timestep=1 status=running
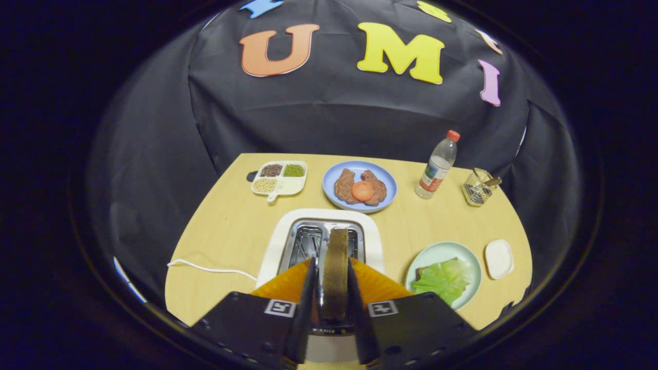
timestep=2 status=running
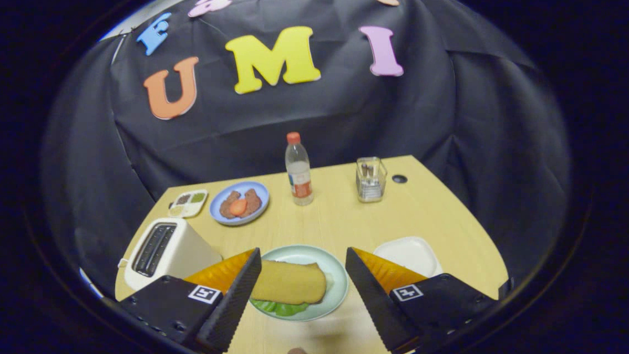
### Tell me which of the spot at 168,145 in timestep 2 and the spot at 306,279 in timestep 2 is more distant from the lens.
the spot at 168,145 in timestep 2

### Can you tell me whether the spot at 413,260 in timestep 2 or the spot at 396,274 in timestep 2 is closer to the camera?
the spot at 396,274 in timestep 2

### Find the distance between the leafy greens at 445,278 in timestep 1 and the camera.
~0.222 m

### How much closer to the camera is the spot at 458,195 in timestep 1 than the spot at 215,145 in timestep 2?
0.230 m

